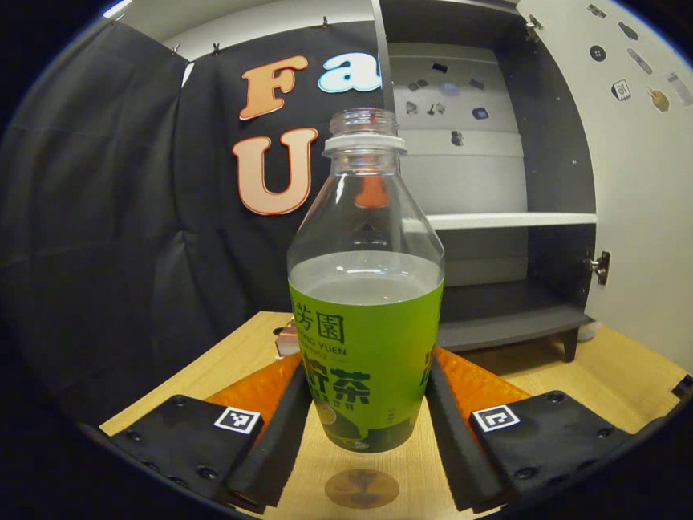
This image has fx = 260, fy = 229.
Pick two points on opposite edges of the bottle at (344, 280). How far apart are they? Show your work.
Actual size ≈ 5.8 cm
Edges: (289, 280), (443, 280)
Size in the image = 443 - 289 = 154 px
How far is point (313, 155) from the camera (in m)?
0.774
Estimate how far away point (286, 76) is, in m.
0.789
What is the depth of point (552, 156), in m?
0.436
